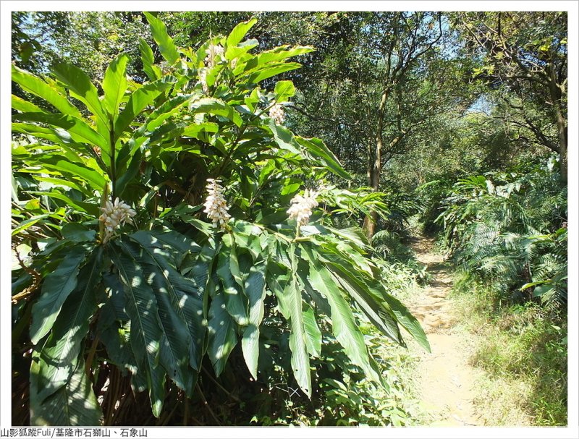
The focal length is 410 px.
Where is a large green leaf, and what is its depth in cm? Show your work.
Location: (142, 321)
Edge pixels: (126, 241), (158, 416)
Apparent size = √((158 - 126)² + (416 - 241)²) = 178 px
Physical size ≈ 54.0 cm
Depth = focal length × physical size / apparent size = 410 × 54.0 / 178 = 124.4 cm
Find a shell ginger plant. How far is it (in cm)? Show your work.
Location: (171, 241)
Edge pixels: (154, 16), (186, 418)
Apparent size = √((186 - 154)² + (418 - 16)²) = 403 px
Physical size ≈ 142.4 cm
Depth = focal length × physical size / apparent size = 410 × 142.4 / 403 = 144.9 cm
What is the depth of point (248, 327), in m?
1.327
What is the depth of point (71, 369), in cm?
119.0
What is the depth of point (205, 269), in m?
1.436
